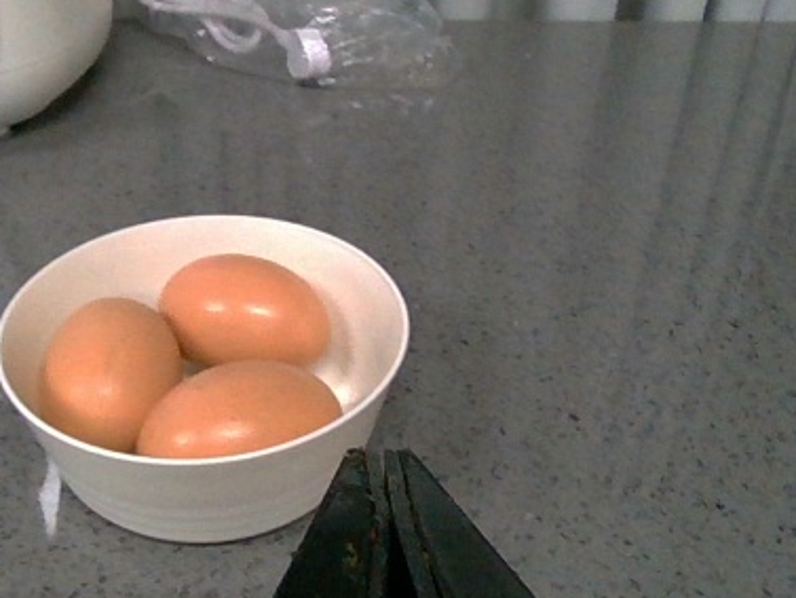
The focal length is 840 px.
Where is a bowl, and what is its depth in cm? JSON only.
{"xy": [243, 495], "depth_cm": 21.2}
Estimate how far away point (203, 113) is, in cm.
50.3
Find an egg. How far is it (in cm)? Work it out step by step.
Location: (239, 406)
Endpoints: (147, 420), (333, 394)
Size in the image = sqrt((333 - 147)**2 + (420 - 394)**2) = 188 px
Real size ~ 5.1 cm
Depth = focal length * real size / size in the image = 840 * 5.1 / 188 = 22.8 cm
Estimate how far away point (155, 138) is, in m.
0.473
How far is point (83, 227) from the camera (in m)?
0.387
